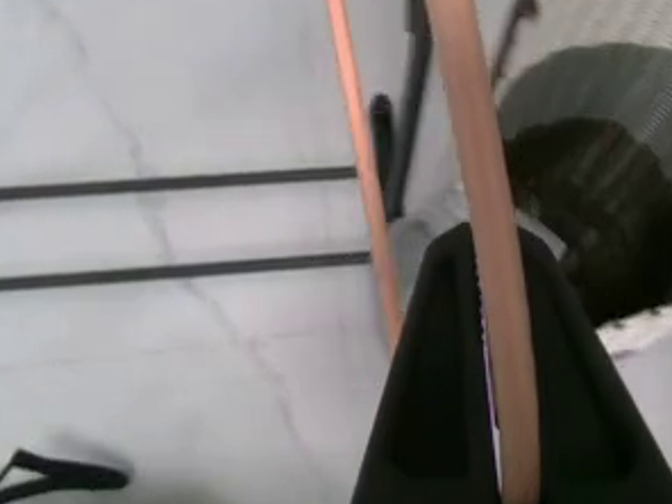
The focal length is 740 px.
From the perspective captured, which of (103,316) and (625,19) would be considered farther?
(103,316)

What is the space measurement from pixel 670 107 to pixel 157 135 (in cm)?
76.3

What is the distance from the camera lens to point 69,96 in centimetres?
121.1

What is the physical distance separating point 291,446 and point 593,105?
0.63 meters

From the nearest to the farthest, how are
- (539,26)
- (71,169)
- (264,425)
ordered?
(539,26) → (264,425) → (71,169)

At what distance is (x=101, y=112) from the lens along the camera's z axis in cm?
120.2

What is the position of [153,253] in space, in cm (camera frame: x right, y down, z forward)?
(-26.5, 0.3, 112.1)

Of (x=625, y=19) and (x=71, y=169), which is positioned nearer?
(x=625, y=19)

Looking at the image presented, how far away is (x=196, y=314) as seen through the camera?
1087 millimetres

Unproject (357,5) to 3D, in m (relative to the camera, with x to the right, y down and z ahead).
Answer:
(0.041, -0.420, 1.268)

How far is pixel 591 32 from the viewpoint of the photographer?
33.31 inches

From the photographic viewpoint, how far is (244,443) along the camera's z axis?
1024mm

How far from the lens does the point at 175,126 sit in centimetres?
119.4

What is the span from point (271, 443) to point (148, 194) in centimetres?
42.2

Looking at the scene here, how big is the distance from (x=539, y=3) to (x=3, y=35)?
0.91 meters

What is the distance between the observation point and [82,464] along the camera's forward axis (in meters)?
0.99

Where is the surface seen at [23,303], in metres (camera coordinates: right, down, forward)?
(-0.438, 0.074, 1.095)

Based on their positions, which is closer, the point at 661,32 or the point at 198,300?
the point at 661,32

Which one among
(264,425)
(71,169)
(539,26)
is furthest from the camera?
(71,169)

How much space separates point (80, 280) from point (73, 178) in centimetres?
16.9

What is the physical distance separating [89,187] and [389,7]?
0.57 metres

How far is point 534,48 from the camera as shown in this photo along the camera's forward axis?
82.0cm

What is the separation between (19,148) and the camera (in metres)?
1.18
